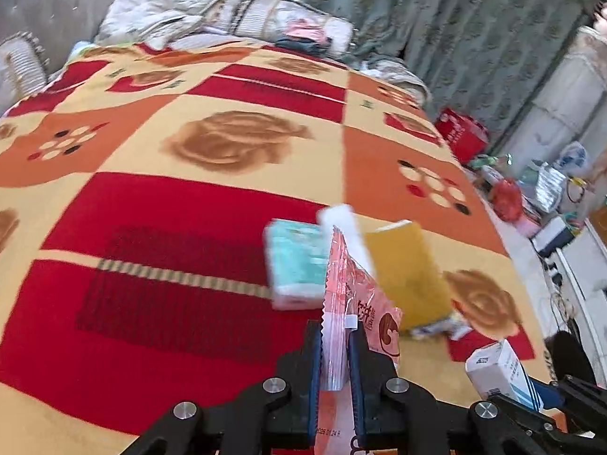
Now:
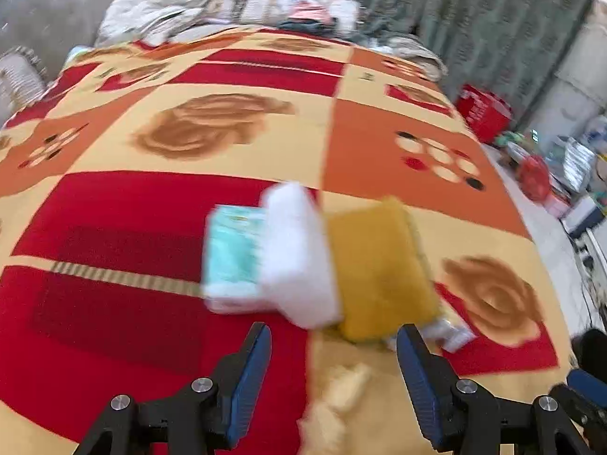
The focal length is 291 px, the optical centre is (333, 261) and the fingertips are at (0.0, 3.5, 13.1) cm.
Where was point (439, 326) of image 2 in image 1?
[448, 321]
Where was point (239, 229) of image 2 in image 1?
[297, 240]
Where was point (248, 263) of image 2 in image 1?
[310, 269]
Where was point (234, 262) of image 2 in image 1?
[300, 268]
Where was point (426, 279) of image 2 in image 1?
[444, 287]
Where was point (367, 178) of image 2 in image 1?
[380, 201]
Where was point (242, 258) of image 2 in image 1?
[305, 264]
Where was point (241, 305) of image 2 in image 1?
[305, 303]
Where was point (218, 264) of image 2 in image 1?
[286, 268]
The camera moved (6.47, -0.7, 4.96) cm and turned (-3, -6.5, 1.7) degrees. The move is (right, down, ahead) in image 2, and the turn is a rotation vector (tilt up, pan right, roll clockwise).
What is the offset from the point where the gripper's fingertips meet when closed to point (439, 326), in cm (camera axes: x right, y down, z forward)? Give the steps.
In image 1: (448, 321)
Lens distortion: too large to triangulate
Depth ≈ 19.4 cm
Right of the camera ≈ 7.5 cm
Down from the camera ≈ 4.6 cm
Offset = (right, down, depth) - fingertips = (7.5, 4.6, 19.4) - (0.0, 3.5, 13.1) = (7.5, 1.1, 6.3) cm
If I closed now, would that point be between the fingertips? no
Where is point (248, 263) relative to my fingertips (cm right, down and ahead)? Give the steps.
In image 1: (310, 269)
Lens distortion: small
With the camera's turn undone = (310, 269) rotated by (3, 6.5, -1.7) degrees = (343, 254)
Shift in x = 343 - 248 = 95 px
Pixels from centre = 343 - 333 = 10 px
Depth = (focal length · move right - pixels from centre · move ahead) / shift = (291 · 6.47 - 10 · 4.96) / 95 = (1882.77 - 49.6) / 95 = 1833.17 / 95 = 19.3 cm
Right of the camera ≈ -5.8 cm
Down from the camera ≈ 0.2 cm
Offset = (right, down, depth) - fingertips = (-5.8, 0.2, 19.3) - (0.0, 3.5, 13.1) = (-5.8, -3.3, 6.2) cm
If I closed now, would that point be between the fingertips? no
